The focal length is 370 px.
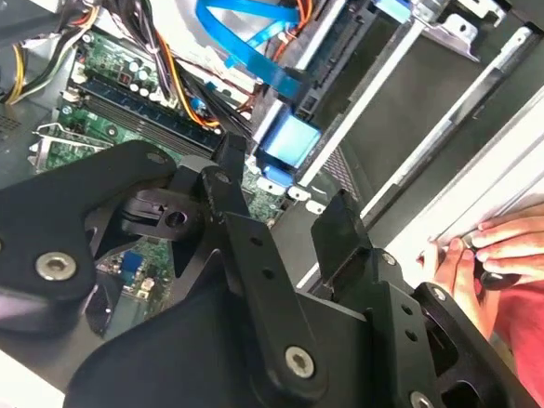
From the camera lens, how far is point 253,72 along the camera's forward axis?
0.157m

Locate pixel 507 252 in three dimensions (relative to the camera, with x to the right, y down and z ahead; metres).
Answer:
(0.259, 0.053, 0.408)

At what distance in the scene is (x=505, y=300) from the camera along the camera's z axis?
670 millimetres

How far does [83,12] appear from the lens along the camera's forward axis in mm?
274

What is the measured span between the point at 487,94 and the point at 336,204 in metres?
0.106

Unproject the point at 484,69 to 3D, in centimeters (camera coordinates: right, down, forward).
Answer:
(10.6, -6.7, 18.4)

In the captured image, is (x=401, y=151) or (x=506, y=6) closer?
(x=506, y=6)

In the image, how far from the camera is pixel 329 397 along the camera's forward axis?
0.228 ft

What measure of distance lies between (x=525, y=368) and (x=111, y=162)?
0.768 metres

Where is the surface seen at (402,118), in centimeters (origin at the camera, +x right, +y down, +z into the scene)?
(9.6, -6.3, 27.3)

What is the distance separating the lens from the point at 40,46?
1.030 feet

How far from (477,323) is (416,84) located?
331 mm

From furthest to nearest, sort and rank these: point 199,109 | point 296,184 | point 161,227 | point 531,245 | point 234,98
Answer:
point 531,245 > point 199,109 > point 234,98 > point 296,184 > point 161,227

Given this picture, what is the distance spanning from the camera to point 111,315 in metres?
0.387

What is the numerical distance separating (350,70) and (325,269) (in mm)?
116

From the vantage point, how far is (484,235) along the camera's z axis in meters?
0.433

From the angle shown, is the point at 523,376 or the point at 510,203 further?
the point at 523,376

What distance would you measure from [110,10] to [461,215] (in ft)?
1.412

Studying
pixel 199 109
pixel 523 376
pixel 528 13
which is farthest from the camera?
pixel 523 376

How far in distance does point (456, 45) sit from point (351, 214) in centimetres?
12.6

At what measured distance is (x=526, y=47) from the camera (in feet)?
0.577

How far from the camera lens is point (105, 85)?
1.052 feet

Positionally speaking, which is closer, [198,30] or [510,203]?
[198,30]
